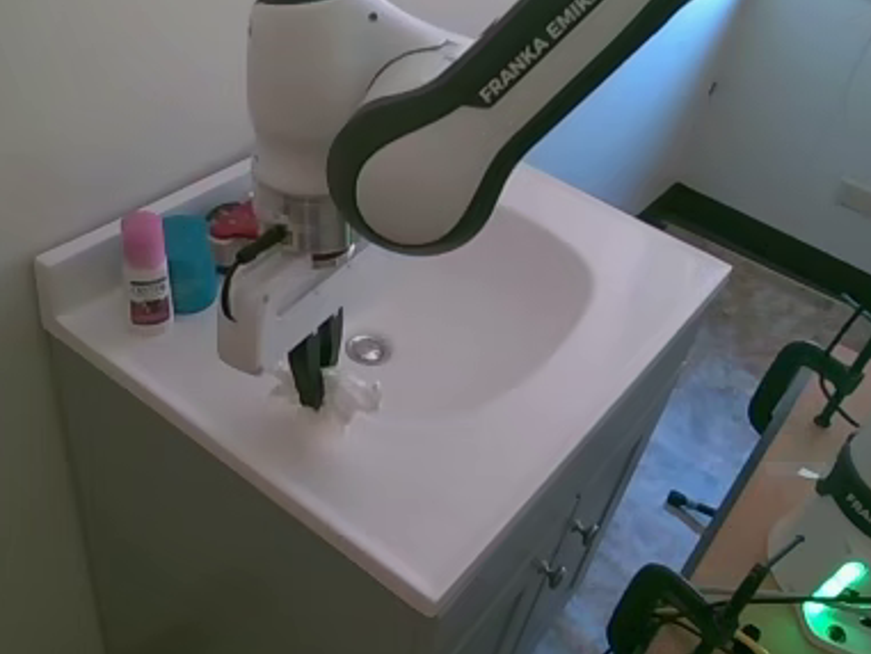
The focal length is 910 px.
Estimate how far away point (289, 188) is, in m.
0.621
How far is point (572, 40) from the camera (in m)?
0.474
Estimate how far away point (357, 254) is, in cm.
72.8
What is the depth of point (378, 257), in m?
0.762
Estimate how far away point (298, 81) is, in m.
0.575
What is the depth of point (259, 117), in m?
0.604
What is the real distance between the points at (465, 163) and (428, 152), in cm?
2.1
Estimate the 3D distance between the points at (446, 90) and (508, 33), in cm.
4.4
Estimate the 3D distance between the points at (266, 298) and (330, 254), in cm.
6.8
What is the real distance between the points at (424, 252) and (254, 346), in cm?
15.8
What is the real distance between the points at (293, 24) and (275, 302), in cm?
18.8
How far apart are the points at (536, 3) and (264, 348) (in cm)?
30.4
